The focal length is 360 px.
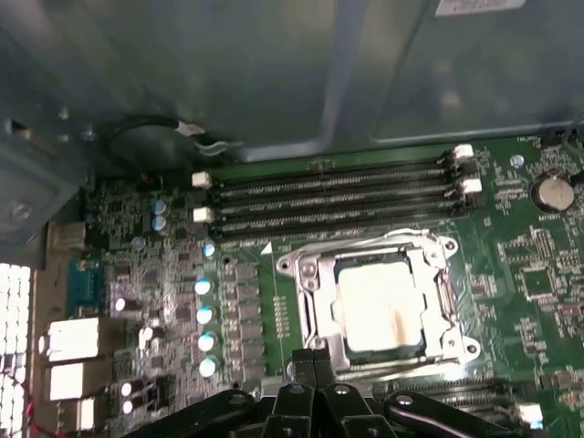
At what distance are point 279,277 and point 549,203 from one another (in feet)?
0.524

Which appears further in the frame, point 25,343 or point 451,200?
point 451,200

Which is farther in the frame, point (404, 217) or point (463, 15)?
point (404, 217)

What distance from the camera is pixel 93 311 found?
0.194 metres

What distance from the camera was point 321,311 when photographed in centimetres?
19.1

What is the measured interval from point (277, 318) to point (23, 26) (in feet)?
0.524

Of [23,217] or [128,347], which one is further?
[128,347]

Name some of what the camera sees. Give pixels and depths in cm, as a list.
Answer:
- motherboard (539, 273): 20.1 cm

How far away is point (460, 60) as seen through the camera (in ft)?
0.480

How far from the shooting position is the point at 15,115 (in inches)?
4.98

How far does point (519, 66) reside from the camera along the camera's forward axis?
0.155 meters

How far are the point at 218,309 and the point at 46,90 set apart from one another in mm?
127

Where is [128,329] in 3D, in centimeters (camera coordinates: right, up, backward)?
(-8.8, -5.8, -19.5)

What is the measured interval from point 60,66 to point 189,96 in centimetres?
4.7

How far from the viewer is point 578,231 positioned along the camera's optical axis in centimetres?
20.7

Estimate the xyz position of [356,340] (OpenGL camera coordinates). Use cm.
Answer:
(3.4, -6.1, -18.6)

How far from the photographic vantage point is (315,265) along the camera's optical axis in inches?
7.73

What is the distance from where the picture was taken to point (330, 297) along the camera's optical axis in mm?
192
